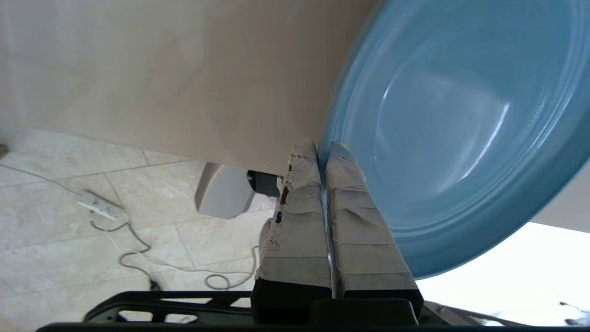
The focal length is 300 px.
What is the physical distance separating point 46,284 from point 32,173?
723mm

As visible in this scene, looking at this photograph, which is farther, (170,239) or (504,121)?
(170,239)

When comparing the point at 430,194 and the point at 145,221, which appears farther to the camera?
the point at 145,221

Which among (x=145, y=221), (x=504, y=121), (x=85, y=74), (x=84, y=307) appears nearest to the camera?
(x=85, y=74)

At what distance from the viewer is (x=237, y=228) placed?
1.438m

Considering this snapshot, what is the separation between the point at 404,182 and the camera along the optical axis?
19.4cm

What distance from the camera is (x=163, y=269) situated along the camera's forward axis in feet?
5.089

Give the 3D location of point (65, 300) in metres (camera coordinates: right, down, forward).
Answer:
(-1.241, 0.703, 1.594)

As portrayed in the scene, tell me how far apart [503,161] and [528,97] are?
0.044 metres

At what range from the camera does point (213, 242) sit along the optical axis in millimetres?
1479

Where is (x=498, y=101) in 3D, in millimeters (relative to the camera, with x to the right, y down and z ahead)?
(127, -43, 186)

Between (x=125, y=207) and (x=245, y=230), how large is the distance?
53.8 centimetres

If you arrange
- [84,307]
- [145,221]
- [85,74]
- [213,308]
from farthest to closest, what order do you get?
[84,307] > [145,221] > [213,308] > [85,74]

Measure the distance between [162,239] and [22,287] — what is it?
2.586ft

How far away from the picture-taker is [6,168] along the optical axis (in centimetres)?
111.0

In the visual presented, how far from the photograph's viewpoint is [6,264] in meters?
1.386

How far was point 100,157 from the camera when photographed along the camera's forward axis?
3.717 ft

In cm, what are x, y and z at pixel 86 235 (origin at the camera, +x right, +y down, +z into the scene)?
(-95.2, 30.0, 134.9)

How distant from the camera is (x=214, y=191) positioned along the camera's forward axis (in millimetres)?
1004

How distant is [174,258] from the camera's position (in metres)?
1.511

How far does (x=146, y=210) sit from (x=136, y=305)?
42.65 inches

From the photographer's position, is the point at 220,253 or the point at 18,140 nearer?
the point at 18,140

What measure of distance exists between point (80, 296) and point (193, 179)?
1.036 metres
